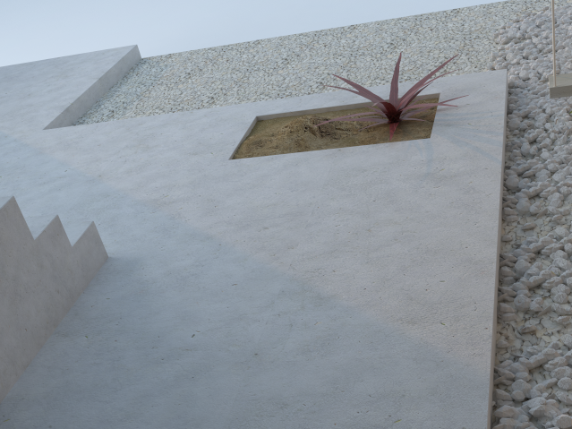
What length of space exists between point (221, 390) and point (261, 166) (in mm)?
1669

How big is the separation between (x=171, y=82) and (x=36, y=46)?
578 cm

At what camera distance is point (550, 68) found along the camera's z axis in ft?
14.6

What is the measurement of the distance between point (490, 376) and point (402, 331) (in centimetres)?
35

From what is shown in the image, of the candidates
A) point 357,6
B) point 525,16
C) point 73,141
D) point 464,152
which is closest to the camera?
point 464,152

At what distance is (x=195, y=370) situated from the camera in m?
2.59

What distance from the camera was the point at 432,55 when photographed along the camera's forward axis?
201 inches

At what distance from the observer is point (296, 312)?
2758 mm

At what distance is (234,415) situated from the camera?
2344 mm

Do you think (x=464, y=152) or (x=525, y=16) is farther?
(x=525, y=16)

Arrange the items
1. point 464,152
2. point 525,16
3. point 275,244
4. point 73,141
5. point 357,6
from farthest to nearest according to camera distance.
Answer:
point 357,6
point 525,16
point 73,141
point 464,152
point 275,244

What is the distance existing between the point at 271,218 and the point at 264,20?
636cm

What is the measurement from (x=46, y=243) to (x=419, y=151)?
1.69m

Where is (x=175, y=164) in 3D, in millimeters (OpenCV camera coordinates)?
(-577, -255, 4199)

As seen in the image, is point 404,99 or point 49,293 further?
point 404,99

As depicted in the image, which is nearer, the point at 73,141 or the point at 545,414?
the point at 545,414

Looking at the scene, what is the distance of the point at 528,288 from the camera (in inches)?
108

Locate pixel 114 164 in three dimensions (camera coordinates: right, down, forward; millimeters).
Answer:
(-935, -267, 4398)

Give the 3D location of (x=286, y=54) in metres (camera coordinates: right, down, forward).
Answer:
(0.00, -1.12, 5.83)

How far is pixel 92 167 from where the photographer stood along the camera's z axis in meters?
4.42

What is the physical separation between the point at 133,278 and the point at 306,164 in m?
1.06

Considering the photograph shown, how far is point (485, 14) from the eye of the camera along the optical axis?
558 cm

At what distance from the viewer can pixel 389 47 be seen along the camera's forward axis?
17.8 ft
